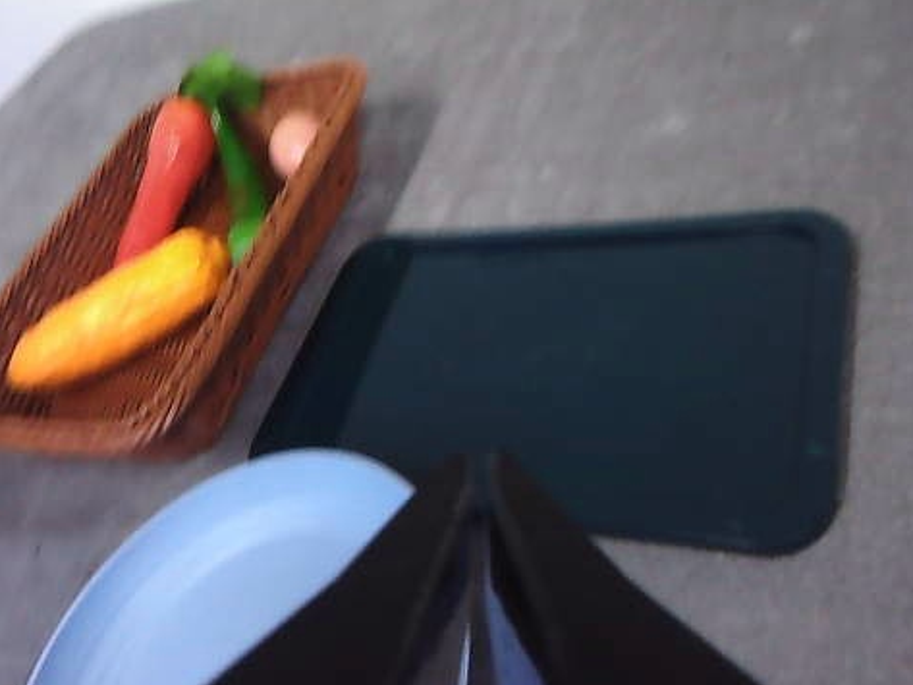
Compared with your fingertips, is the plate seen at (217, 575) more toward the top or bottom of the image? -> Bottom
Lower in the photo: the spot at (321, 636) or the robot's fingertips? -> The spot at (321, 636)
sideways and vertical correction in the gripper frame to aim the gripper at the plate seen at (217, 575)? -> Left 11.6 centimetres, down 20.0 centimetres
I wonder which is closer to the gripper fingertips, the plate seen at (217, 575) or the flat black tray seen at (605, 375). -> The flat black tray
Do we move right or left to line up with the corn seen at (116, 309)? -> Left
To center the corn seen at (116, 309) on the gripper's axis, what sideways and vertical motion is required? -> Left 19.7 centimetres, down 12.5 centimetres
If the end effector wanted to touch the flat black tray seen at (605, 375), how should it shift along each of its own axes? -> Right 5.6 centimetres, down 10.8 centimetres, forward 22.9 centimetres
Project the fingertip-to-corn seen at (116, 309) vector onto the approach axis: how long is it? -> Around 33.6 centimetres
